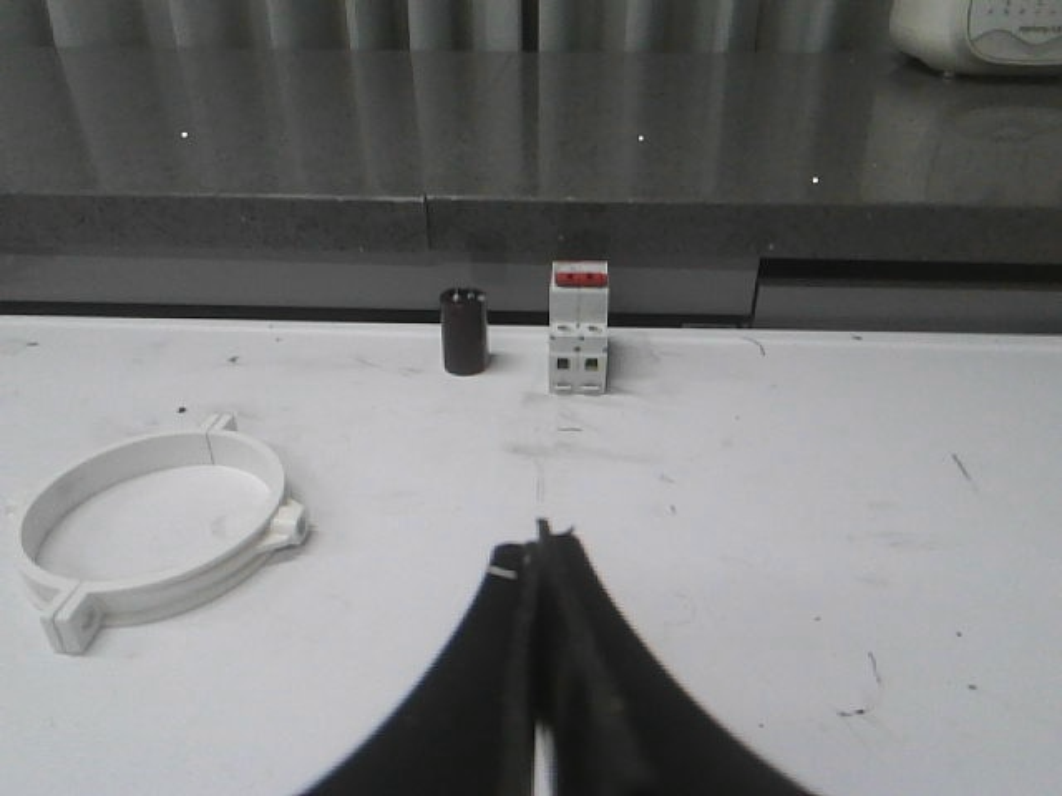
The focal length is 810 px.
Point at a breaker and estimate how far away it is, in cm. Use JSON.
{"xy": [576, 282], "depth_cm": 48.8}
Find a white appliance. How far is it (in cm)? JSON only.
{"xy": [964, 37], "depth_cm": 82.5}
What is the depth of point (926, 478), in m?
0.43
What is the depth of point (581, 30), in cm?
106.7
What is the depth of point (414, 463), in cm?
44.9
